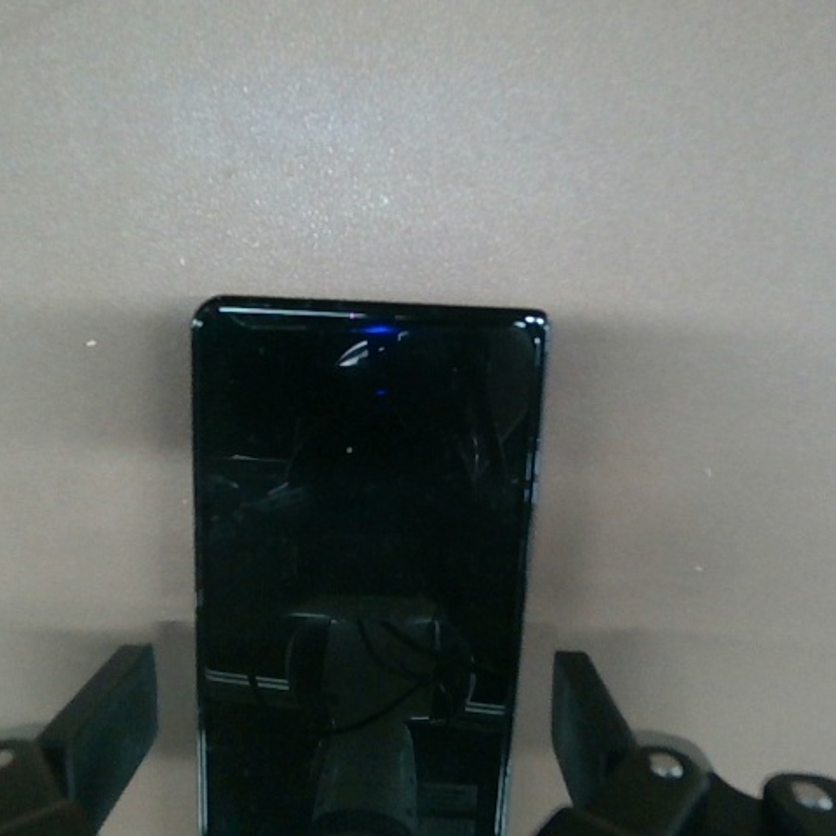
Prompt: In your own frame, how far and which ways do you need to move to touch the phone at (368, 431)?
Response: 0.3 cm to the right / 6.1 cm up / 2.2 cm back

